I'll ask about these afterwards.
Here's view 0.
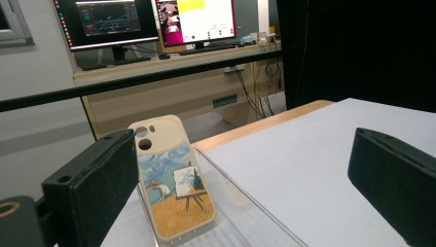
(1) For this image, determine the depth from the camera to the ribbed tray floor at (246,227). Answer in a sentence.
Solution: I'd estimate 28.4 cm.
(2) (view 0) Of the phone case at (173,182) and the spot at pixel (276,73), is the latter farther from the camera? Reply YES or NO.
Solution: YES.
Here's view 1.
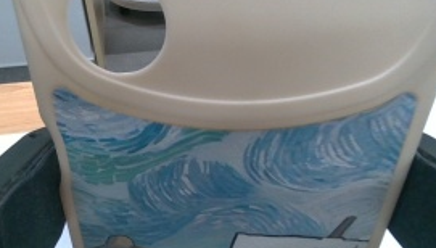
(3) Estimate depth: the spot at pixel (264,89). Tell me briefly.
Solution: Around 6.5 cm.
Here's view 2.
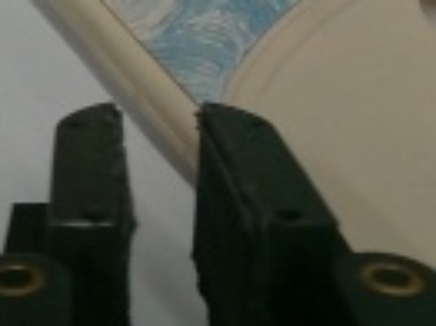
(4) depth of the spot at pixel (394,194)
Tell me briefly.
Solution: 13.4 cm.
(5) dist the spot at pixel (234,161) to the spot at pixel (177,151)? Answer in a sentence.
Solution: It's about 4.7 cm.
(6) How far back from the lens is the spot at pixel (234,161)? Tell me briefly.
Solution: Depth: 8.8 cm.
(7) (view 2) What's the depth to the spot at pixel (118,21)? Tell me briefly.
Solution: Close to 13.9 cm.
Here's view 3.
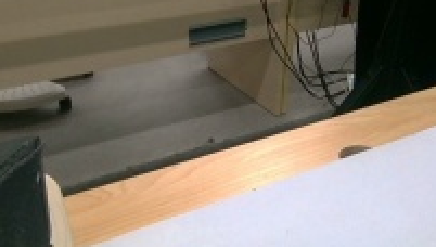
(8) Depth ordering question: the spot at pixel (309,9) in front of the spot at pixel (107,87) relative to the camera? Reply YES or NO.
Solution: YES.
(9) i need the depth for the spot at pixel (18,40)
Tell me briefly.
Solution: Estimated at 126.5 cm.
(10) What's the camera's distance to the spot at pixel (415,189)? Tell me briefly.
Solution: Maybe 41.5 cm.
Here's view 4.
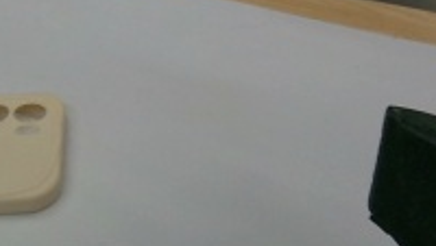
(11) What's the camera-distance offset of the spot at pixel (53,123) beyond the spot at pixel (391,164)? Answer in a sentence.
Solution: I'd say 14.8 cm.
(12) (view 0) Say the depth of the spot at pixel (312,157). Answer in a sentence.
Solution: The camera is 41.3 cm from the spot at pixel (312,157).
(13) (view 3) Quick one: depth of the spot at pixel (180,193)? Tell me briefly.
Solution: Roughly 44.1 cm from the viewpoint.
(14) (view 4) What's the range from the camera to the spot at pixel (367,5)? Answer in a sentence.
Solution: That's 45.3 cm.
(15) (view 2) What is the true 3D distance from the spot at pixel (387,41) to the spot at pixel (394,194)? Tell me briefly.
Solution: 3.2 cm
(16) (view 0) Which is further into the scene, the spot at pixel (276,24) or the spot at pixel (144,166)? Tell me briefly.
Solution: The spot at pixel (276,24), by depth.
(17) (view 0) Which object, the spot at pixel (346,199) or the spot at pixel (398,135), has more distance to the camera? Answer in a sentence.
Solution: The spot at pixel (398,135) is more distant.
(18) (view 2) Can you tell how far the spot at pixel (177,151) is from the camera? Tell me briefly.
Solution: Looks like 13.4 cm.
